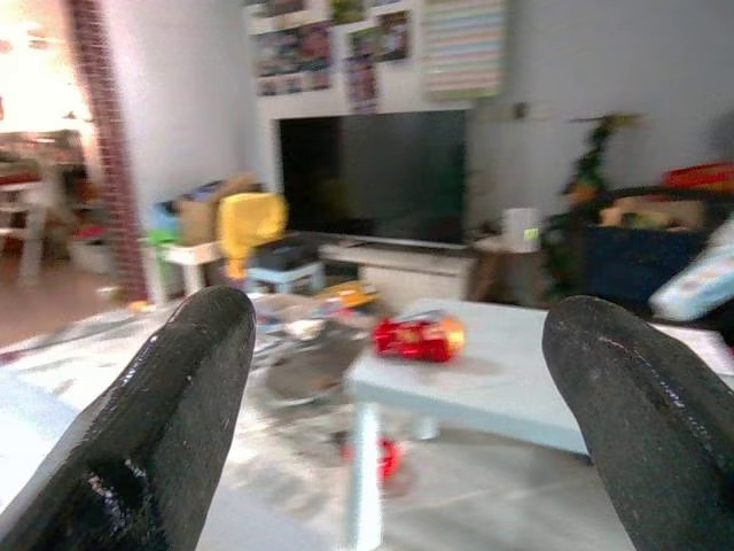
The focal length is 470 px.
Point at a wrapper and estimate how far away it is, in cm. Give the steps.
Pixel: (419, 336)
Edge pixels: (372, 336), (465, 336)
Size in the image = 465 − 372 = 93 px
True size ≈ 19.9 cm
Depth = focal length × true size / size in the image = 470 × 19.9 / 93 = 100.6 cm
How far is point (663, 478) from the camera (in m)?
0.066
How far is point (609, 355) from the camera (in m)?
0.079
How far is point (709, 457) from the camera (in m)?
0.060
